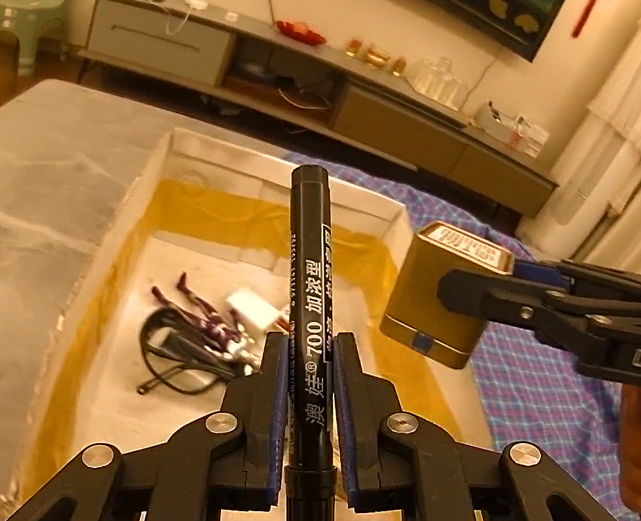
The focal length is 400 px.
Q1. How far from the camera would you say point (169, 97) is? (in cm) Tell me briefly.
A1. The distance from the camera to point (169, 97) is 164.0 cm.

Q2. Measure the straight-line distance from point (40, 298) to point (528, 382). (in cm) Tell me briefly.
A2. Going straight from point (40, 298) to point (528, 382) covers 53.6 cm.

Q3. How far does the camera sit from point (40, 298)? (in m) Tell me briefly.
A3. Relative to the camera, point (40, 298) sits at a depth of 0.272 m.

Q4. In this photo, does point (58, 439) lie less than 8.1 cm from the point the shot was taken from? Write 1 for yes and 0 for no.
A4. 0

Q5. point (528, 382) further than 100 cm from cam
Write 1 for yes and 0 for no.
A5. 0

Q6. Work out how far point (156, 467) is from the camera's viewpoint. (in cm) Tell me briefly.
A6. Along the camera's viewing axis, point (156, 467) is 7.0 cm out.

